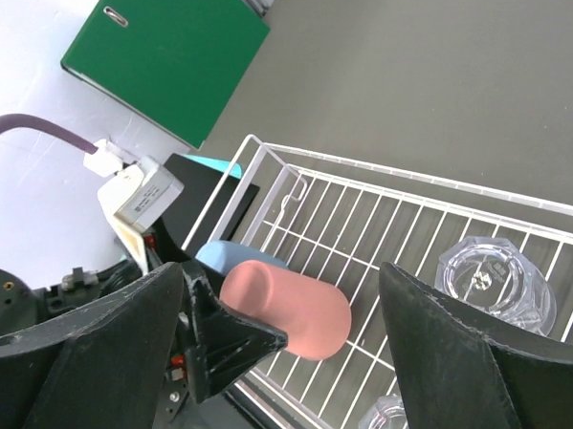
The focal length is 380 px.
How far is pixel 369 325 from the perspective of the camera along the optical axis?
16.95 inches

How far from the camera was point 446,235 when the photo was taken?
418mm

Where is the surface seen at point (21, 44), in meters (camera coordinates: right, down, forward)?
(-0.453, -0.291, 0.641)

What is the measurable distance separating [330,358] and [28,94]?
0.679 metres

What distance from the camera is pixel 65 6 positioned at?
66.6cm

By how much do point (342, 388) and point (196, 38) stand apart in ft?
2.221

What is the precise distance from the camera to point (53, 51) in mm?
672

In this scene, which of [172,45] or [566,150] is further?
[172,45]

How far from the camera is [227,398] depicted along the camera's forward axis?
50.6 cm

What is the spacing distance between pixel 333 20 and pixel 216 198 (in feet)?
1.316

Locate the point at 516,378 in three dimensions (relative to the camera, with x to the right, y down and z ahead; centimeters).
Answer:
(3.8, 2.7, 6.0)

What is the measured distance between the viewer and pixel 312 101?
647 millimetres

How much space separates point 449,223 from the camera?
423 millimetres

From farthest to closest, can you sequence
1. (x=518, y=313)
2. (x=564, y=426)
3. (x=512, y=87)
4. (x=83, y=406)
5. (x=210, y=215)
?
(x=210, y=215)
(x=512, y=87)
(x=518, y=313)
(x=83, y=406)
(x=564, y=426)

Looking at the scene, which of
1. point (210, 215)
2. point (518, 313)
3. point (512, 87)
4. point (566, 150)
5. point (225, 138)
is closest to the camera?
point (518, 313)

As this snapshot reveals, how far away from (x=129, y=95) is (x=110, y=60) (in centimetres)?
6.4

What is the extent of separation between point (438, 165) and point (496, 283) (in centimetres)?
23.3

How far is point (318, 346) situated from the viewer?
0.375m

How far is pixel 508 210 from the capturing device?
39.3 centimetres

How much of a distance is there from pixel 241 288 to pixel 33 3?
653 mm

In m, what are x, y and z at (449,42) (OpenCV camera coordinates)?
(0.231, -0.244, 0.528)

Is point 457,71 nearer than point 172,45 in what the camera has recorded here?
Yes

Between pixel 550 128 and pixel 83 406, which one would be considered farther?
pixel 550 128
